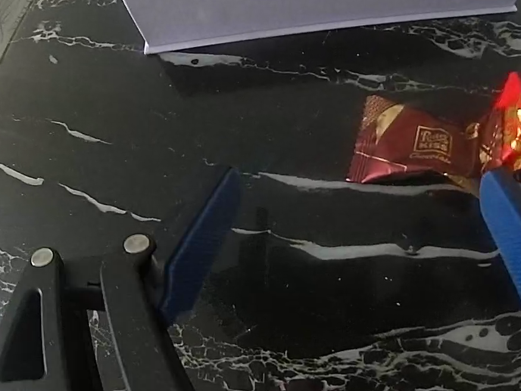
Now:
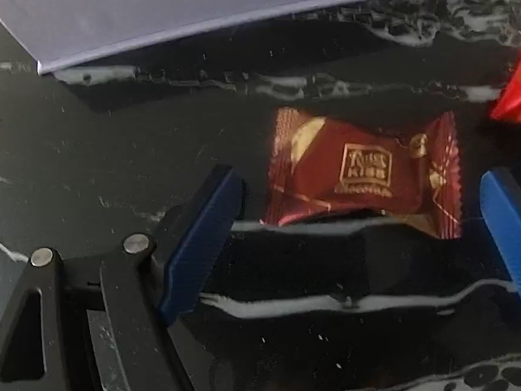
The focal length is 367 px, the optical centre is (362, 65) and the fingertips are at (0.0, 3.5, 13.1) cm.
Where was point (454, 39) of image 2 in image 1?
[498, 54]
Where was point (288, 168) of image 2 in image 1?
[373, 140]
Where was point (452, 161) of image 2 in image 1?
[497, 143]
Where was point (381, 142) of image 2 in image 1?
[445, 127]
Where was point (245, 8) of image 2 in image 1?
[335, 18]
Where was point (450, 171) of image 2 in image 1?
[495, 150]
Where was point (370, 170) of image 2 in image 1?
[436, 144]
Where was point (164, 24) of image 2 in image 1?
[267, 25]
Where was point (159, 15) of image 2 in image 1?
[264, 17]
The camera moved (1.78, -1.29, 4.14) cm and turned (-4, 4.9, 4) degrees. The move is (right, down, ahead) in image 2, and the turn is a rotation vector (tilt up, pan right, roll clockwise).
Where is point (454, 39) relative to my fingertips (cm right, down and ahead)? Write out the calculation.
Match in image 1: (498, 54)
Lens distortion: small
With the camera's turn undone = (498, 54) rotated by (4, -4.9, -4) degrees = (462, 21)
Disparity in y = 21 - 39 = -18 px
Pixels from centre = 21 - 65 = -44 px
Depth = (focal length * move down - pixels from centre * move ahead) / disparity = (367 * (-1.29) - (-44) * 4.14) / (-18) = (-473.43 - (-182.16)) / (-18) = -291.27 / (-18) = 16.2 cm
Right of the camera = (x - centre x) * depth / focal length = (454 - 362) * 16.2 / 367 = 4.1 cm
Down from the camera = (y - centre y) * depth / focal length = (39 - 65) * 16.2 / 367 = -1.1 cm
From the fingertips = (right, down, depth) - fingertips = (4.1, -1.1, 16.2) - (0.0, 3.5, 13.1) = (4.1, -4.6, 3.1) cm
Between the fingers? no
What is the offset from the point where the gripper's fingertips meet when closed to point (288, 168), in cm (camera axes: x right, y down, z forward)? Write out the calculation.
Match in image 1: (373, 140)
Lens distortion: small
With the camera's turn undone = (373, 140) rotated by (4, -4.9, -4) degrees = (346, 114)
Disparity in x = 346 - 288 = 58 px
Pixels from centre = 346 - 362 = -16 px
Depth = (focal length * move right - pixels from centre * move ahead) / disparity = (367 * 1.78 - (-16) * 4.14) / 58 = (653.26 - (-66.24)) / 58 = 719.5 / 58 = 12.4 cm
Right of the camera: about -2.6 cm
Down from the camera: about 3.6 cm
From the fingertips = (right, down, depth) - fingertips = (-2.6, 3.6, 12.4) - (0.0, 3.5, 13.1) = (-2.6, 0.1, -0.7) cm
Between the fingers? maybe
